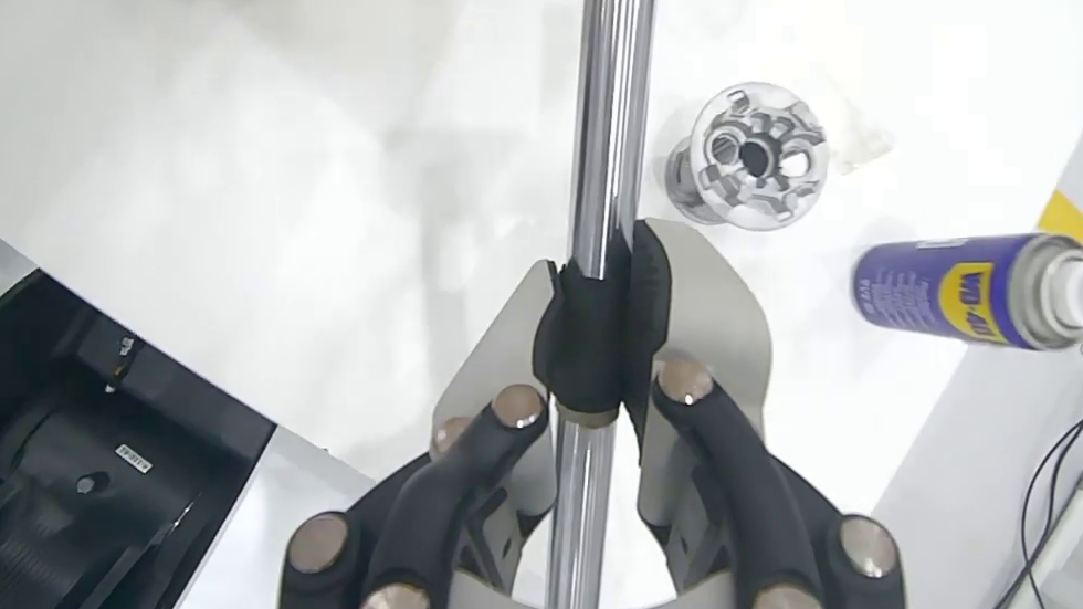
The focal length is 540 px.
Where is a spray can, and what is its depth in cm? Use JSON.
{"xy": [1037, 292], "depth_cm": 18.5}
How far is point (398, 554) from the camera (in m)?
0.064
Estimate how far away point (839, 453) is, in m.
0.276
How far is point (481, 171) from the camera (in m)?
0.243
